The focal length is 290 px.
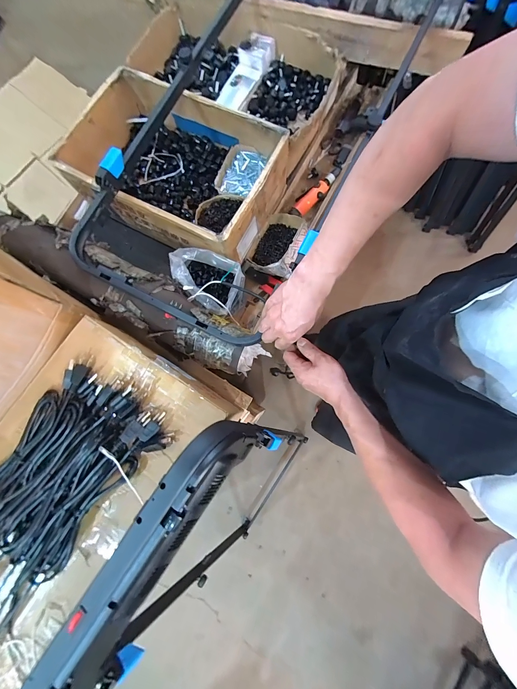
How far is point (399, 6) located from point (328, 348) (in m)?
0.963

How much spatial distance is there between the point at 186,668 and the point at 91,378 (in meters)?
1.457

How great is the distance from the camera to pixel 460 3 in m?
0.756

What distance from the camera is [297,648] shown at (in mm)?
1221

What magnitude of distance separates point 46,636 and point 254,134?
43.81 inches

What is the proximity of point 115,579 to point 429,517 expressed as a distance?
394 millimetres

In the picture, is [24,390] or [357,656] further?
[357,656]

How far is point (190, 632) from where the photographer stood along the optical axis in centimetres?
121.1

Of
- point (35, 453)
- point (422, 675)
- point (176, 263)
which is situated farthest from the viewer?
point (422, 675)

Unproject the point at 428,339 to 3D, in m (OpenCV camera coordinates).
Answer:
(0.191, -0.006, 0.320)

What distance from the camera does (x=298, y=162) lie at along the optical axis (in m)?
0.868

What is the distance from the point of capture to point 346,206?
1.220 ft

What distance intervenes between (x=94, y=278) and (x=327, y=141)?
0.838m

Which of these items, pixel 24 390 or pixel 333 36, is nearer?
pixel 24 390

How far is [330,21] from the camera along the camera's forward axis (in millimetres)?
791

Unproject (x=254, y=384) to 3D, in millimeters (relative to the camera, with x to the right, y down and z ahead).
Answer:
(-19, 195, 1409)

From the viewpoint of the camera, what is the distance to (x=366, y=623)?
1233 millimetres

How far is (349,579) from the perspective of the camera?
4.145 feet

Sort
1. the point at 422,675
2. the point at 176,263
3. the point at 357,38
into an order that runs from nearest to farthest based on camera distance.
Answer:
the point at 176,263 < the point at 357,38 < the point at 422,675

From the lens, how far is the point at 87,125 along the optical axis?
780mm

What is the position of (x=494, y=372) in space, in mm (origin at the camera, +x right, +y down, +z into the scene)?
(229, 27, 278)

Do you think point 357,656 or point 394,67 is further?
point 357,656

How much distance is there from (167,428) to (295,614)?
1307 millimetres
